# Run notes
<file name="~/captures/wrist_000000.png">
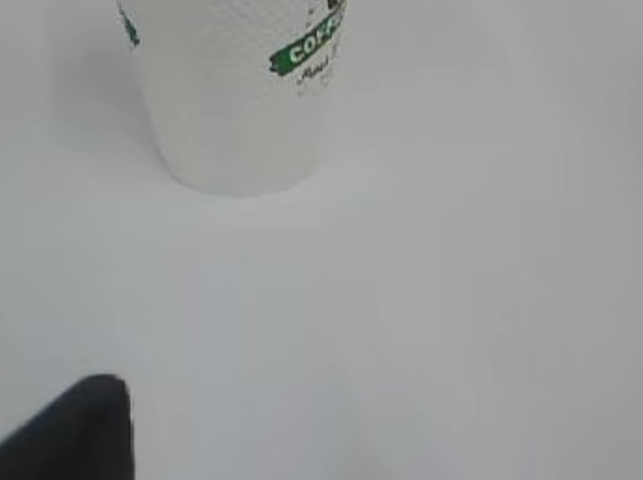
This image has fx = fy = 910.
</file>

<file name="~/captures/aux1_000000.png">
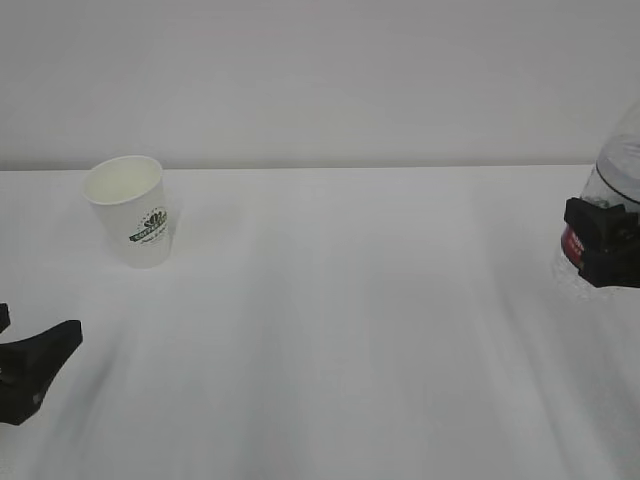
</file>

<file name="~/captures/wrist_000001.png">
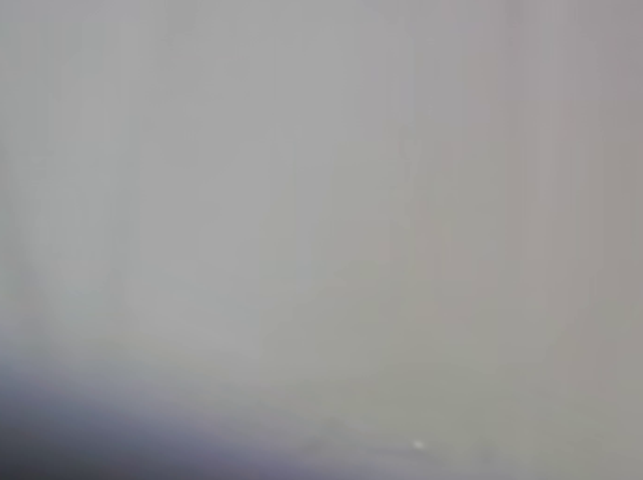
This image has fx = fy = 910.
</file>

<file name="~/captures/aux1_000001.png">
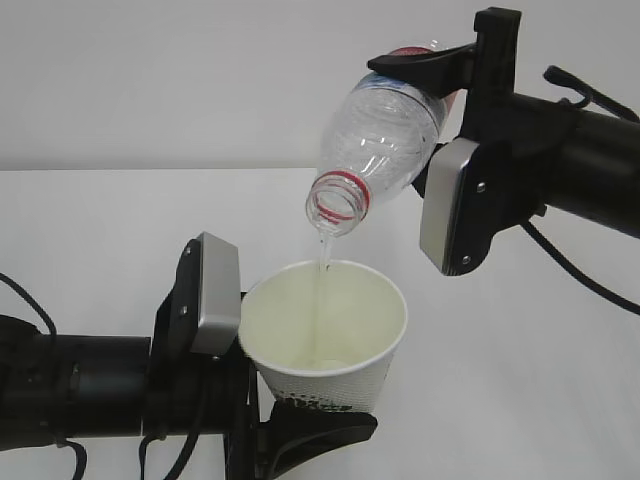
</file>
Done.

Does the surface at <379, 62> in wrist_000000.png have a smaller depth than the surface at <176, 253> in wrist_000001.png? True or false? false
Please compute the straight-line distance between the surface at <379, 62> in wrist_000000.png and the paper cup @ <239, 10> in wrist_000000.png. approx. 5.1 in
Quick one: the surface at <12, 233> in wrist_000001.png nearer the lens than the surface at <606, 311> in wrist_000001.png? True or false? false
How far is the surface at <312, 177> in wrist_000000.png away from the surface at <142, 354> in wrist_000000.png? approx. 3.5 in
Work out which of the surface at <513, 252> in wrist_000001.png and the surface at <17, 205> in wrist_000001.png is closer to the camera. the surface at <513, 252> in wrist_000001.png
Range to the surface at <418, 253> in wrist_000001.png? approx. 11.4 in
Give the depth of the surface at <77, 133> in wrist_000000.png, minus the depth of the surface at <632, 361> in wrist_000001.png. 2.1 in
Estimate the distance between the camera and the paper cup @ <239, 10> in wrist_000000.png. approx. 9.6 in
